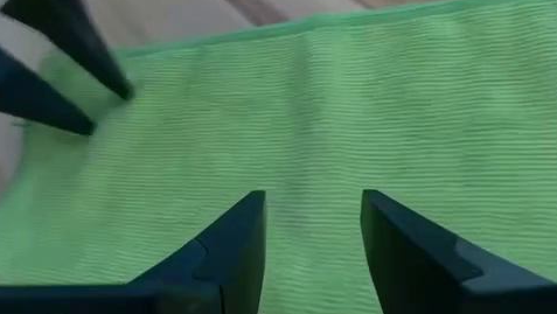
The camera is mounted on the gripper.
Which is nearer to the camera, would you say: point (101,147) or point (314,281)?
Point (314,281)

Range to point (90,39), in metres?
0.201 metres

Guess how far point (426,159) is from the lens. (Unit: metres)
0.161 metres

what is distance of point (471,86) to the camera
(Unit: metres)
0.164 metres

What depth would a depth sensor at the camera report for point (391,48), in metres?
0.184 metres

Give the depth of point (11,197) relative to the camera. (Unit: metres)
0.249 metres

